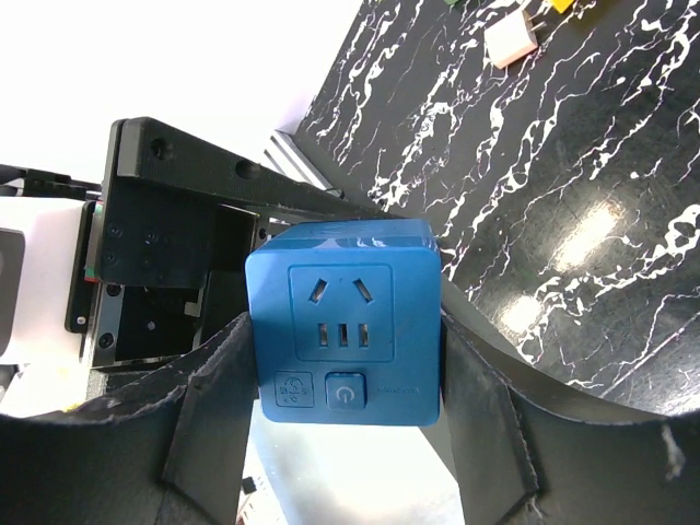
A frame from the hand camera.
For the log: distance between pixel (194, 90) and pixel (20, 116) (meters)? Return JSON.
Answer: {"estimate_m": 0.232}
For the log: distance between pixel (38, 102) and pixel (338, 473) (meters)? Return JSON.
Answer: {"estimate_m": 0.660}
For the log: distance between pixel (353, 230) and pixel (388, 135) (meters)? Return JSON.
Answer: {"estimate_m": 0.475}
